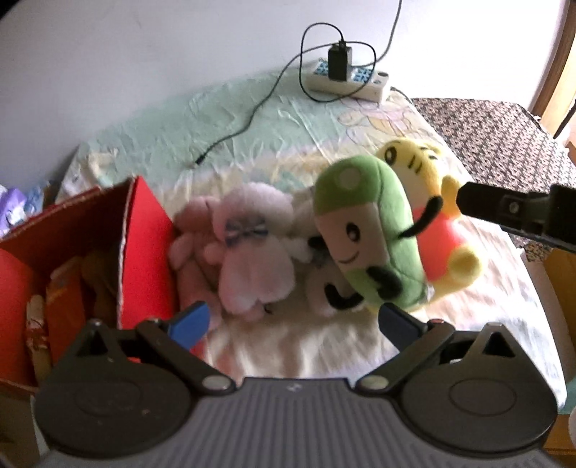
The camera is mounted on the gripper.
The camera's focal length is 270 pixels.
Express the location of the white power strip relative to the camera as a 3D vector in cm, with the axes being x right, y down, z forward. [14.9, -28.0, 43.0]
